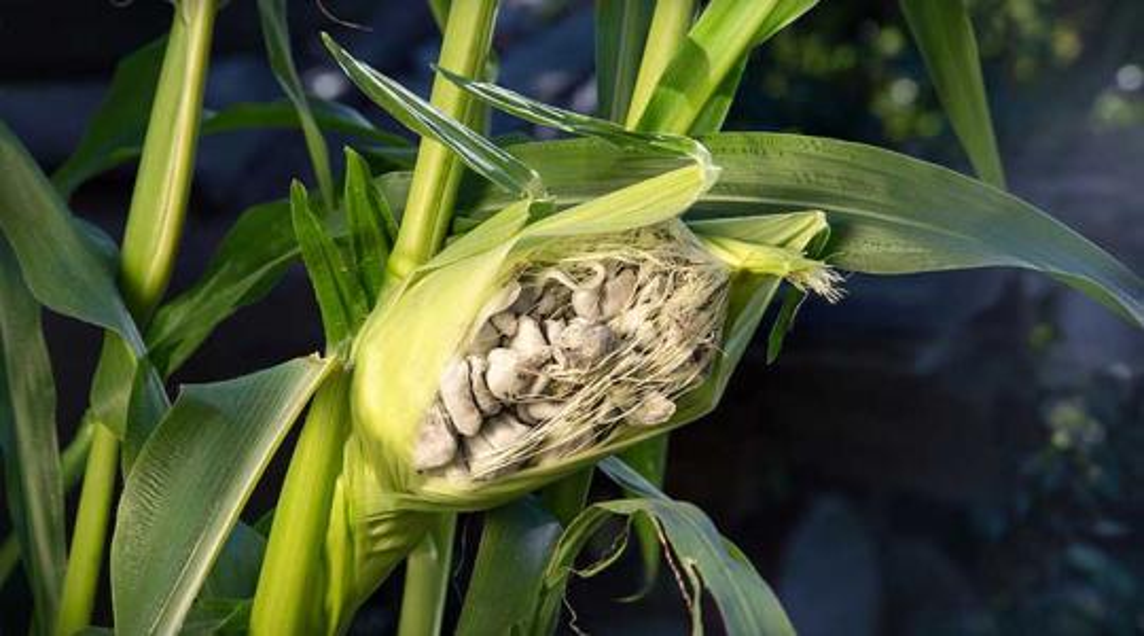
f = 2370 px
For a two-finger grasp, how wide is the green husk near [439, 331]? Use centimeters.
It's about 9.1 cm across.
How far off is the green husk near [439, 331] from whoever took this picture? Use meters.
Roughly 0.833 m from the viewpoint.
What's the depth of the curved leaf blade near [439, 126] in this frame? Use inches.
The depth is 33.1 in.
